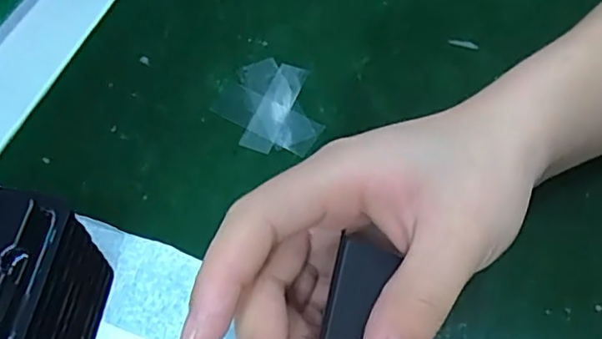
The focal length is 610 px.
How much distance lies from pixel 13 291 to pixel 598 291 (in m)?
0.223

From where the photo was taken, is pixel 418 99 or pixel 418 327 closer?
pixel 418 327

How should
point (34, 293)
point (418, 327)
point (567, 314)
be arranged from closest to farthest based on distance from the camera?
1. point (418, 327)
2. point (34, 293)
3. point (567, 314)

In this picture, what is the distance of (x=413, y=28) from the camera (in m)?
0.331

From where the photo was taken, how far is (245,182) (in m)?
0.280

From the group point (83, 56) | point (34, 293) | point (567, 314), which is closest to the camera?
point (34, 293)

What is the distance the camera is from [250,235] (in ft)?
0.545

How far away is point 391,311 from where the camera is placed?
0.171 metres

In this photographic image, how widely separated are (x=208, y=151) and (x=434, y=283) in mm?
149

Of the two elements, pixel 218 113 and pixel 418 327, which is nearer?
pixel 418 327

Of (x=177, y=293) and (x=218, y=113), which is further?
(x=218, y=113)

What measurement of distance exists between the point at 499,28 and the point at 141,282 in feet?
0.760

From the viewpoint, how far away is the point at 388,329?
0.170m

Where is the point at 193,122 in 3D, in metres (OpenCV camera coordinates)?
(-0.054, -0.023, 0.301)

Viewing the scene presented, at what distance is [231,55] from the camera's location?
12.66 inches

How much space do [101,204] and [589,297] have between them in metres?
0.215

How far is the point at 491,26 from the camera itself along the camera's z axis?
33.6 centimetres

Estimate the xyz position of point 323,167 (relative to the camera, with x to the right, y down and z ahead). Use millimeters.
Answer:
(7, -1, 183)

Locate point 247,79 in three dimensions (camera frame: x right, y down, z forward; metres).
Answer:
(-0.028, -0.047, 0.314)

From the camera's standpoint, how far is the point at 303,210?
175mm

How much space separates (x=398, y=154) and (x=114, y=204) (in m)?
0.146

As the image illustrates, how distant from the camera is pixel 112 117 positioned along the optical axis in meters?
0.301

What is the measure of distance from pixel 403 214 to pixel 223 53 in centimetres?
17.2
